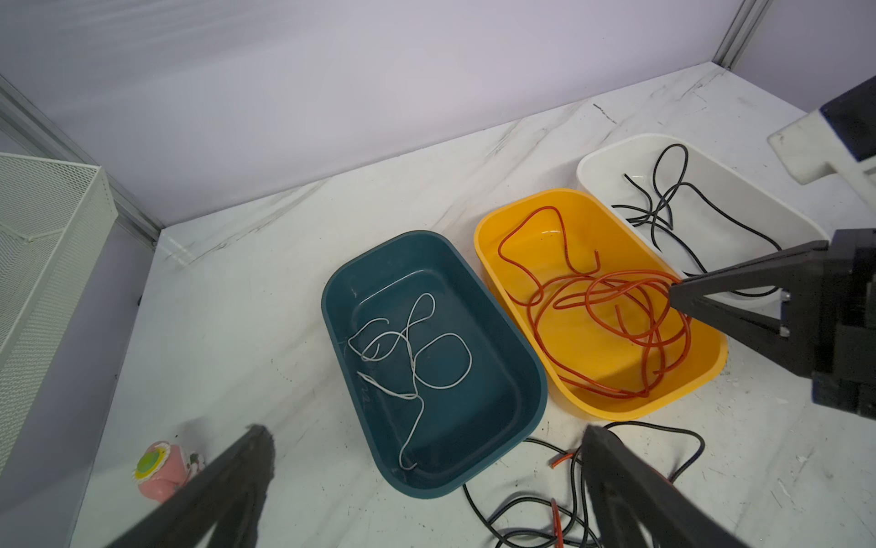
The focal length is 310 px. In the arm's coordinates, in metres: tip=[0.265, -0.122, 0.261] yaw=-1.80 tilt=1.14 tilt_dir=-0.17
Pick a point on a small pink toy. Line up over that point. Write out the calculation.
Small pink toy: at (163, 467)
Spot straight below the gripper: (461, 503)
Offset right in the picture ≈ -0.267 m
Offset up in the picture ≈ 0.027 m
Picture right, in the arm's axes = (cos(yaw), sin(yaw)) = (cos(-1.80), sin(-1.80)) = (-0.227, -0.974)
Picture up, in the arm's axes = (-sin(yaw), cos(yaw)) = (0.974, -0.227)
Move = offset right * picture right + offset up * picture up = -0.267 * (-0.227, -0.974) + 0.027 * (0.974, -0.227) = (0.087, 0.254) m
New position = tip + move = (0.265, -0.122) + (0.087, 0.254) = (0.352, 0.132) m
Length of the move = sqrt(0.087^2 + 0.254^2) = 0.268 m
Lined up to begin with (within 0.02 m)? 0.268 >= 0.02, so no
